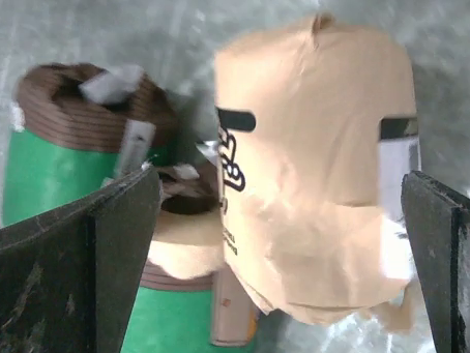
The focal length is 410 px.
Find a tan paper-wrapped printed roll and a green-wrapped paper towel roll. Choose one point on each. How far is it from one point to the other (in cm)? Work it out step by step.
Tan paper-wrapped printed roll: at (315, 98), depth ≈ 17.0 cm
Green-wrapped paper towel roll: at (66, 140), depth ≈ 27.0 cm
Gap in the image plane ≈ 16.3 cm
Depth gap = 27.0 − 17.0 = 10.0 cm
Straight-line distance = √(gap in the image plane² + depth gap²) = √(16.3² + 10.0²) = 19.1 cm
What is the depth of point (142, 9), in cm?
35.7
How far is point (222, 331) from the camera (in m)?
0.25
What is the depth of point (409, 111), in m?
0.19
